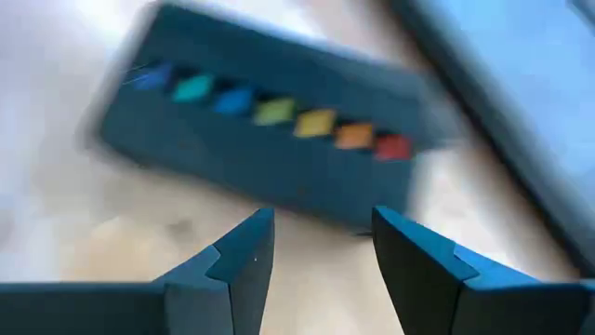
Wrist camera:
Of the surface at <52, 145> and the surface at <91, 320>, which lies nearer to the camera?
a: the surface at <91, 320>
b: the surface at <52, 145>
a: the surface at <91, 320>

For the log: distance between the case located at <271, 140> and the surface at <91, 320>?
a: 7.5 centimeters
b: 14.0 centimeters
b: 14.0 centimeters

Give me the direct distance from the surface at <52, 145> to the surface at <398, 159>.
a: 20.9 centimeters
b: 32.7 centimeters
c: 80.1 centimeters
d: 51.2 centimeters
a: 20.9 centimeters

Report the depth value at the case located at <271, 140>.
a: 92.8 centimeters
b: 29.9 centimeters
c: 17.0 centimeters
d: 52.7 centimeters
c: 17.0 centimeters

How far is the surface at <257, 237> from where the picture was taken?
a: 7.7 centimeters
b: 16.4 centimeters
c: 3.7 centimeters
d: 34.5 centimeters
a: 7.7 centimeters

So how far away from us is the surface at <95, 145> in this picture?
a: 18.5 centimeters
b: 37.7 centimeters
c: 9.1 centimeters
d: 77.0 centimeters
a: 18.5 centimeters

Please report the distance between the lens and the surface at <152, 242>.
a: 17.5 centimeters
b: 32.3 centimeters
a: 17.5 centimeters

